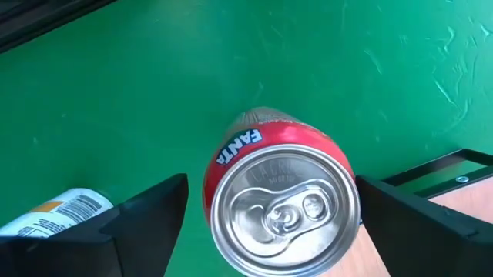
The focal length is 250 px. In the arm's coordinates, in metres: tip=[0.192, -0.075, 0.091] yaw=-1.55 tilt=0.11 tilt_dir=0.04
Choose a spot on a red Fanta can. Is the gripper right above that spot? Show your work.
Red Fanta can: pixel (281, 204)
Where the gripper would land: (271, 184)
Offset right in the image ≈ 0.002 m
Offset up in the image ≈ 0.001 m
Image right, in the arm's axes = (cos(yaw), sin(yaw)) = (cos(-1.55), sin(-1.55)) = (0.021, -1.000)
Image up, in the arm's axes = (-sin(yaw), cos(yaw)) = (1.000, 0.021)
Move = offset right × image right + offset up × image up = 0.002 × (0.021, -1.000) + 0.001 × (1.000, 0.021) = (0.001, -0.002) m
Goal = tip + move = (0.192, -0.075) + (0.001, -0.002) = (0.193, -0.077) m
Distance to move = √(0.001² + (-0.002)²) = 0.002 m
Lined up (within 0.02 m)? 0.002 < 0.02, so yes
